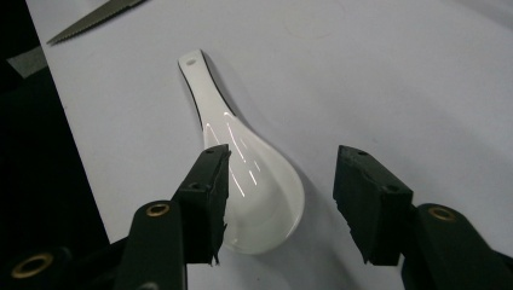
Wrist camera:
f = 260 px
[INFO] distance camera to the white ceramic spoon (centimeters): 12.0
